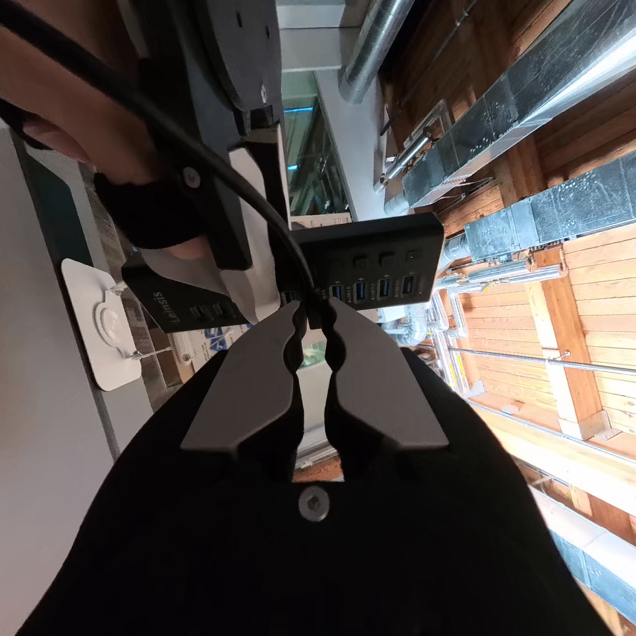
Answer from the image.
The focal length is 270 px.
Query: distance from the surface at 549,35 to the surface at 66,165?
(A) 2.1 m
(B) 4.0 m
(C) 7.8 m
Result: (A) 2.1 m
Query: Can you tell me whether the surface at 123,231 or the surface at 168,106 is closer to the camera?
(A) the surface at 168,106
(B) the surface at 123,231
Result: (A) the surface at 168,106
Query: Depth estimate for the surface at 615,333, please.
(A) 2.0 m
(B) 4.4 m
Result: (A) 2.0 m
